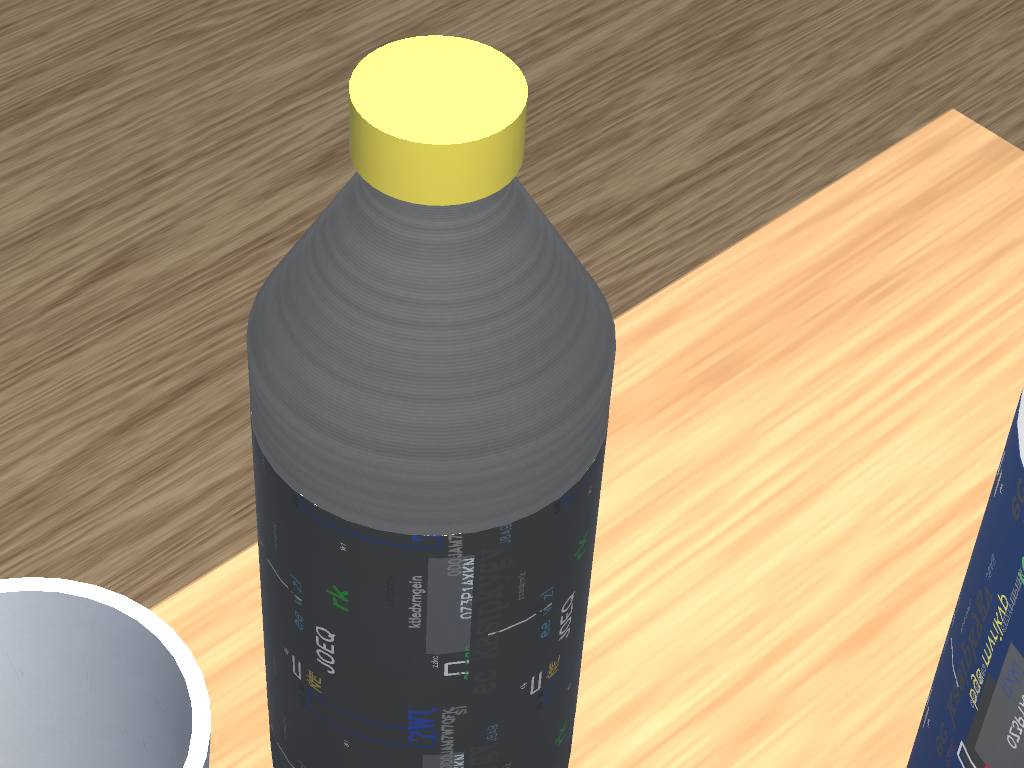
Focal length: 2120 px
Say which is more distant from the camera: the spot at pixel (83, 745) or the spot at pixel (113, 23).
The spot at pixel (113, 23).
I'd like to know which is nearer the camera: the spot at pixel (407, 181) or the spot at pixel (372, 730).
The spot at pixel (407, 181).
From this vantage point, how far off is the bottle near (428, 438)?
Approximately 0.37 m.
I need the actual distance from the bottle near (428, 438) to the spot at pixel (62, 482), not the on-screen one.
Approximately 1.18 m.
With the spot at pixel (502, 115) as zero, what's the depth of the spot at pixel (62, 482)?
Approximately 1.16 m.
